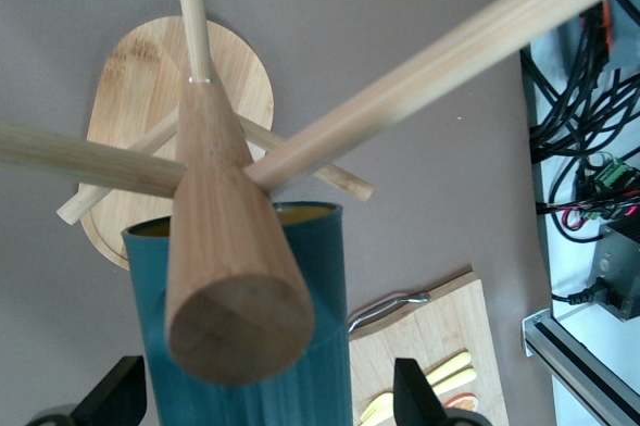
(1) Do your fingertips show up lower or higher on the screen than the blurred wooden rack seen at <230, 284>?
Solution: Lower.
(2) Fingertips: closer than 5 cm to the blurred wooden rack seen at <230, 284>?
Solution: No.
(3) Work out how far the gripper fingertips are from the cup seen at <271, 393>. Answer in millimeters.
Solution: Approx. 56 mm.
